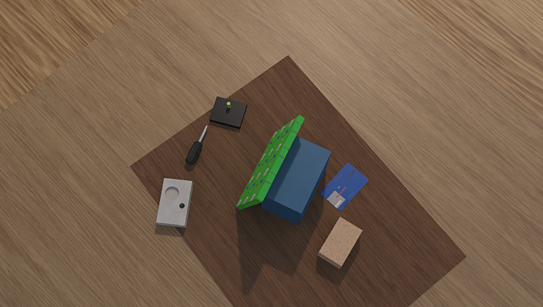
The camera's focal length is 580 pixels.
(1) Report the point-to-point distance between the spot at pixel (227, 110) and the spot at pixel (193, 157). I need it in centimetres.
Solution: 12 cm
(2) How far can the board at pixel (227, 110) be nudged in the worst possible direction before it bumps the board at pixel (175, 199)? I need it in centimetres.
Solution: 13 cm
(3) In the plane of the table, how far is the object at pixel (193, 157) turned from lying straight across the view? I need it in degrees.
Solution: 68 deg
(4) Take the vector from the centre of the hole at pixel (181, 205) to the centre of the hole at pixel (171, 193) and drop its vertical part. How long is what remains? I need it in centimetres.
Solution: 3 cm
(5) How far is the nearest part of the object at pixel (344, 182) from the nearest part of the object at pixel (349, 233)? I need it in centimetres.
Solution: 2 cm
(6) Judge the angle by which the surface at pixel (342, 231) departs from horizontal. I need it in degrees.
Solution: 0 deg
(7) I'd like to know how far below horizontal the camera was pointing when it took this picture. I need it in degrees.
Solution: 71 deg
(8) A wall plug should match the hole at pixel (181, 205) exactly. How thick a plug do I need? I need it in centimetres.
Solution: 1 cm
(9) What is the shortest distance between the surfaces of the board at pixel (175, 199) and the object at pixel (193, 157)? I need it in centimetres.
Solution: 4 cm
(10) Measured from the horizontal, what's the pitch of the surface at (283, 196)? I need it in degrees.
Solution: 0 deg
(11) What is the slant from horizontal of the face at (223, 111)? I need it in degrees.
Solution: 0 deg
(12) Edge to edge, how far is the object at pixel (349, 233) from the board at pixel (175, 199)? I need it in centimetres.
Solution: 25 cm
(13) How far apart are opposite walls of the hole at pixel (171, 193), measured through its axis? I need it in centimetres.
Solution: 3 cm
